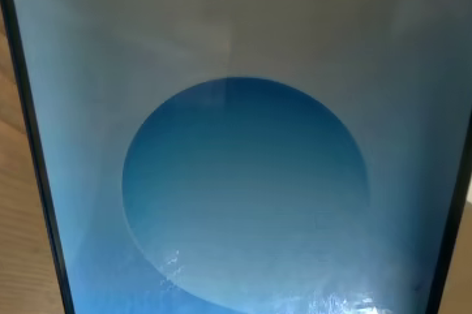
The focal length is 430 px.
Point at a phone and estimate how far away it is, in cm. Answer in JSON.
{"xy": [254, 89], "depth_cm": 6.9}
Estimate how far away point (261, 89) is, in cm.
6.9
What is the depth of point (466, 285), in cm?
89.0
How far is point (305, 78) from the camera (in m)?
0.068
